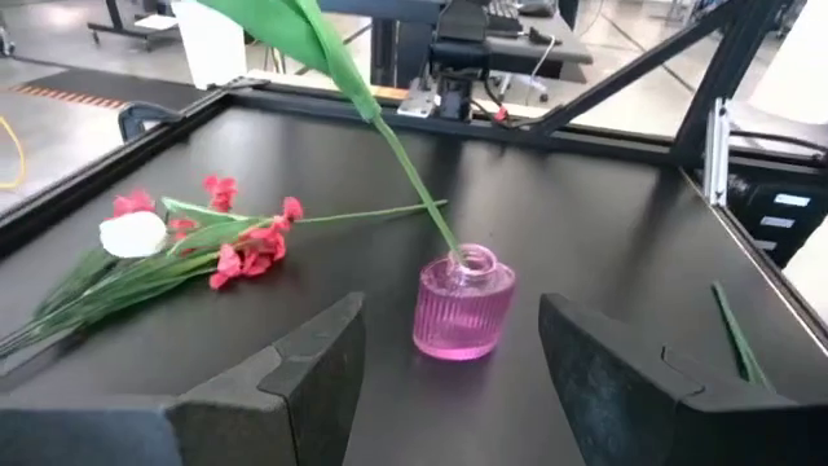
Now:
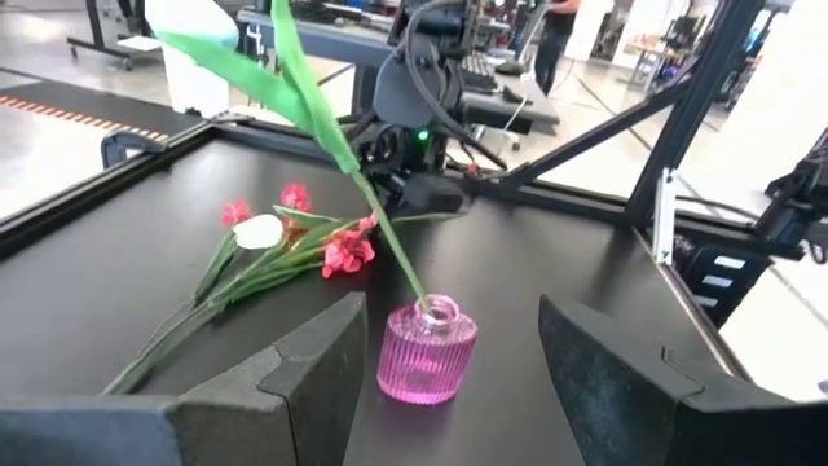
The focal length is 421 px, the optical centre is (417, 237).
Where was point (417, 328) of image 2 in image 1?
[451, 280]
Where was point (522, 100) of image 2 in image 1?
[550, 41]
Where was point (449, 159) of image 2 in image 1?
[475, 108]
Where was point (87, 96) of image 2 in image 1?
[112, 80]
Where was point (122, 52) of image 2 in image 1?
[140, 33]
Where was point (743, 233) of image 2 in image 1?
[807, 167]
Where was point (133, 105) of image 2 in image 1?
[156, 86]
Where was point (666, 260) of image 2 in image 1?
[720, 202]
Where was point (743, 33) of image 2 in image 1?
out of view
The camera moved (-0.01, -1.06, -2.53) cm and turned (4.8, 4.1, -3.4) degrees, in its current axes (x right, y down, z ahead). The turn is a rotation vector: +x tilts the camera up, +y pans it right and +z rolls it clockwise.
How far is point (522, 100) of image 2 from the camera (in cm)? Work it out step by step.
Match in image 1: (550, 41)
Lens distortion: small
Without the rotation = (550, 41) rotated by (-4.8, -4.1, 3.4) degrees = (523, 93)
Shift in y = 93 − 100 = -7 px, too small to triangulate
Depth ≈ 102.8 cm
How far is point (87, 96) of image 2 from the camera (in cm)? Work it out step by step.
Match in image 1: (112, 80)
Lens distortion: small
Without the rotation = (112, 80) rotated by (-4.8, -4.1, 3.4) degrees = (83, 93)
Shift in x = 83 − 87 = -4 px, too small to triangulate
Depth ≈ 291.8 cm
